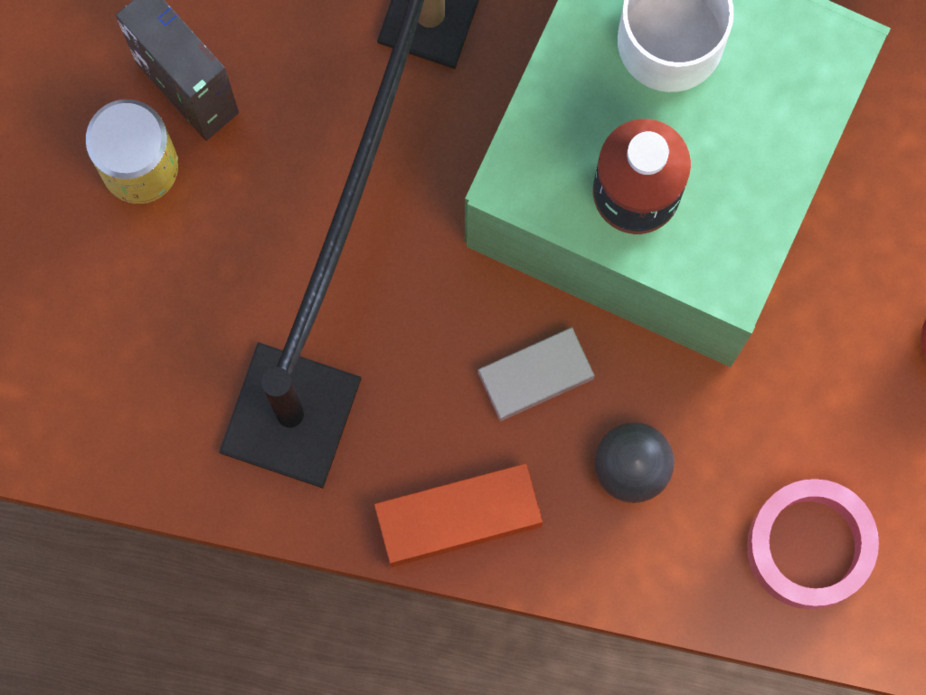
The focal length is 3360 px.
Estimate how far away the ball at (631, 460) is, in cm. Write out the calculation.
Actual size: about 6.6 cm
Endpoints: (605, 434), (662, 491)
Size in the image = sqrt((662 - 605)^2 + (491 - 434)^2) = 81 px
Depth = focal length * actual size / size in the image = 3360 * 6.6 / 81 = 273.8 cm
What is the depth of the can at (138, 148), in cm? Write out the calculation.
Actual size: about 6.4 cm
Endpoints: (97, 169), (167, 134)
Size in the image = sqrt((167 - 97)^2 + (169 - 134)^2) = 78 px
Depth = focal length * actual size / size in the image = 3360 * 6.4 / 78 = 275.7 cm
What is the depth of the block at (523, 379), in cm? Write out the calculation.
Actual size: about 8.7 cm
Endpoints: (489, 395), (583, 352)
Size in the image = sqrt((583 - 489)^2 + (395 - 352)^2) = 103 px
Depth = focal length * actual size / size in the image = 3360 * 8.7 / 103 = 283.8 cm
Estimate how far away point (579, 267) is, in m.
2.69
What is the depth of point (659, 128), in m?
2.52
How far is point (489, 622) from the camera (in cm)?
360.0
